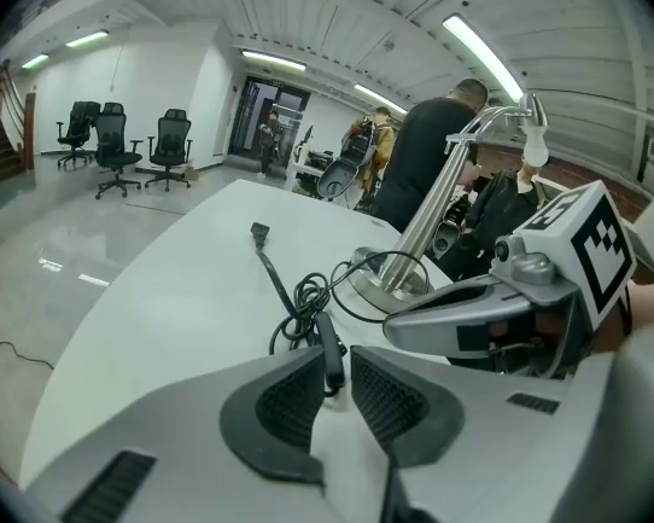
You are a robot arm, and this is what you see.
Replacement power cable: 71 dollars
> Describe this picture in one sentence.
A grey gripper with black-padded jaws reaches over a white table holding a coiled black cable and a metal lamp-like stand, with people and office chairs in the room behind.
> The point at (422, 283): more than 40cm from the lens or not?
no
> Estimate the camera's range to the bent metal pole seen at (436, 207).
I'd say 21.4cm.
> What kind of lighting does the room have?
Bright ceiling strip lights
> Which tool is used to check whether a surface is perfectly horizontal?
A spirit level
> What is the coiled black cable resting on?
The black cable is on the white table.
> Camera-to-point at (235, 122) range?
Around 413.6cm.
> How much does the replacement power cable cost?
71 dollars
